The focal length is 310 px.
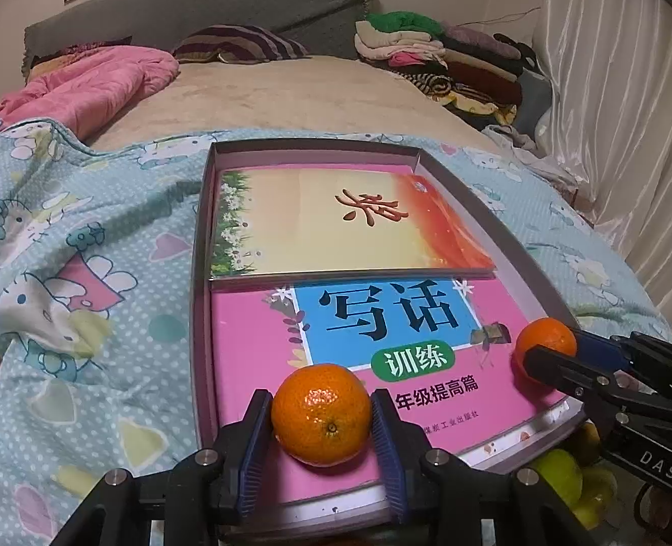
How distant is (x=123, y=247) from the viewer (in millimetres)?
178

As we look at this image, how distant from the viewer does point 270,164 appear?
28.6cm

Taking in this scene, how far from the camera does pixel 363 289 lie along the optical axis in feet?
0.626

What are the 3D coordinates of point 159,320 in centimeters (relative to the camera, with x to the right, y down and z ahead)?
(-9.5, 2.3, 14.7)

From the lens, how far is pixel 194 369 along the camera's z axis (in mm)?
106

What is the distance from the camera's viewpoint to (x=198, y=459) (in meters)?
0.065

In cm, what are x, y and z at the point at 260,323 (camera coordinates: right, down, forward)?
(-4.1, 2.7, 16.3)

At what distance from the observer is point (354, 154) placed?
12.22 inches

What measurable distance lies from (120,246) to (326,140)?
8.57 inches

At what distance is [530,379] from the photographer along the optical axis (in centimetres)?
16.1

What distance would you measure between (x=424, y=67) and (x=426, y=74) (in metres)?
0.042

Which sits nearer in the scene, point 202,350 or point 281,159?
point 202,350

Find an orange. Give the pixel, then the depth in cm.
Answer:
(322,419), 9.2 cm

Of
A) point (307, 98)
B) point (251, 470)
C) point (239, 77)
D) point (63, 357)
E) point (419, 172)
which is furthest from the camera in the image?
point (239, 77)

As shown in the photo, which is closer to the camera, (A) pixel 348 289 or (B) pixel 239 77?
(A) pixel 348 289

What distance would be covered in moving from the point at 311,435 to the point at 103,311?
0.139m

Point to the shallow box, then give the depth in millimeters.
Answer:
(203, 247), 169 millimeters

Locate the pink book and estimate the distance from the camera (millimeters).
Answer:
(256, 348), 151 millimeters

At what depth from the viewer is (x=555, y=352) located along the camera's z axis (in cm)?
12.9

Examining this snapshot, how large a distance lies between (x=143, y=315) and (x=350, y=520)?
0.143 m
